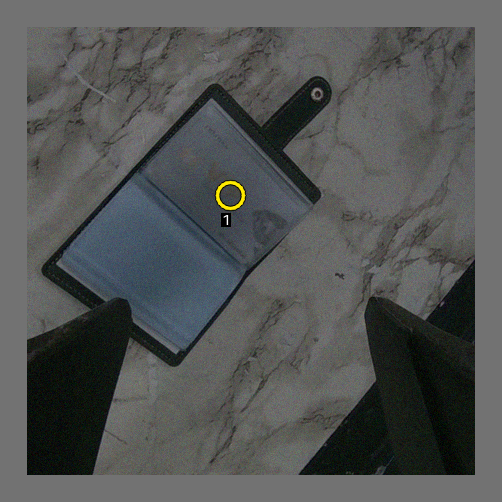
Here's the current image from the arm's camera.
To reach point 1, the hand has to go left.
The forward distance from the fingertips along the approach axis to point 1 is 11.4 cm.
